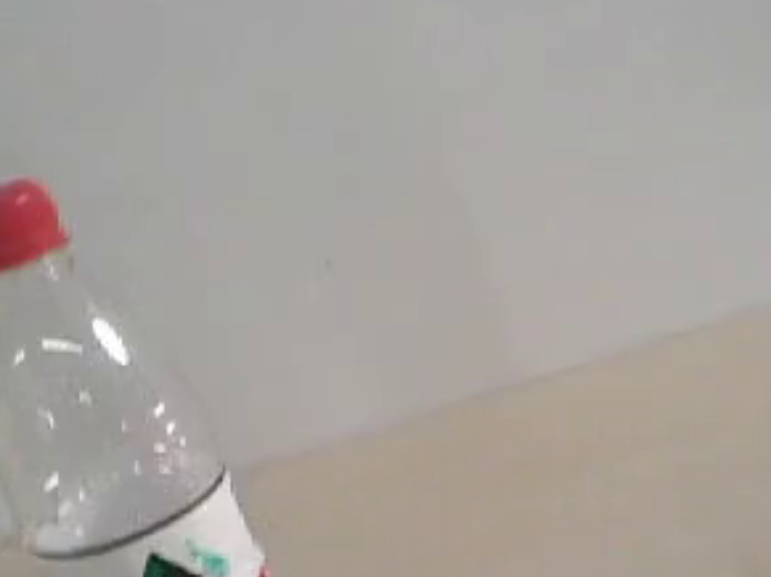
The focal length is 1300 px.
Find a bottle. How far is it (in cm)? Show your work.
Pixel: (117, 480)
Opposite edges: (35, 554), (227, 470)
Size in pixels = √((227 - 35)² + (554 - 470)²) = 210 px
Physical size ≈ 6.3 cm
Distance = focal length × physical size / size in pixels = 1300 × 6.3 / 210 = 39.0 cm
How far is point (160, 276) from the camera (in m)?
0.679
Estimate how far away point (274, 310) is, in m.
0.696
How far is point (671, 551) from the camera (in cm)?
54.7
